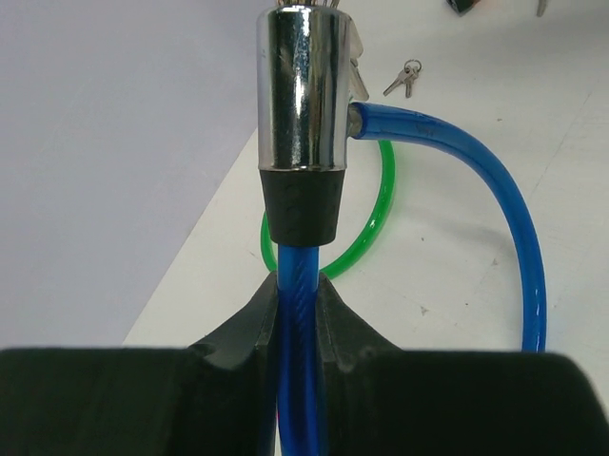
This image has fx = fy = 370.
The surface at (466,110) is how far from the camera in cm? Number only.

33.5

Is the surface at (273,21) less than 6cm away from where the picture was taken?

No.

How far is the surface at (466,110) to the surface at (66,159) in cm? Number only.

48.5

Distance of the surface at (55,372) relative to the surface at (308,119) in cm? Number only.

7.5

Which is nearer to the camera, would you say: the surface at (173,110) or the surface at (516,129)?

surface at (516,129)

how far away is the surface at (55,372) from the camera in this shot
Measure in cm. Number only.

3.3

